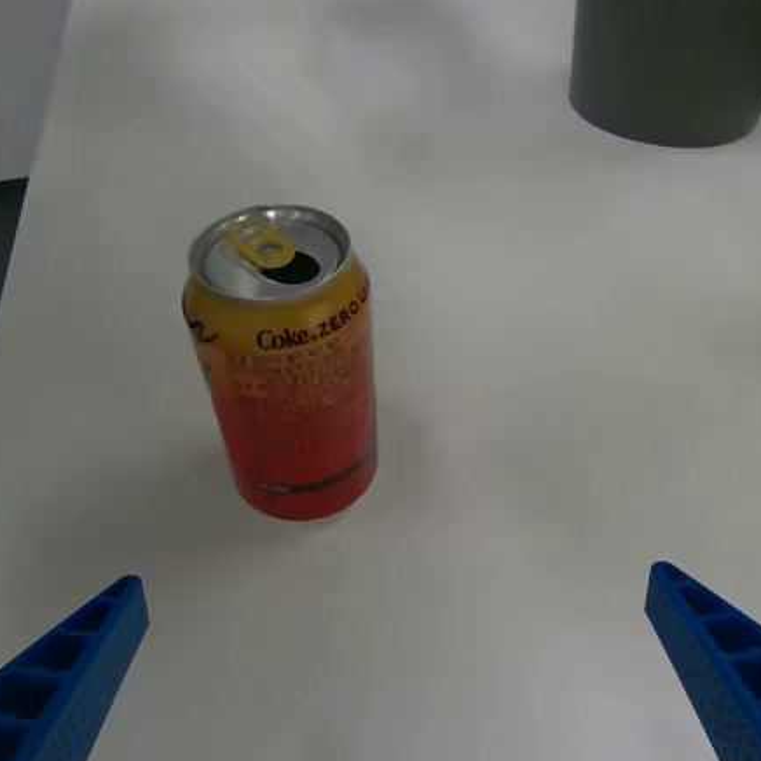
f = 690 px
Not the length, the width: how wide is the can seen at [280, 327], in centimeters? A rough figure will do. 6cm
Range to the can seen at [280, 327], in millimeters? 218mm
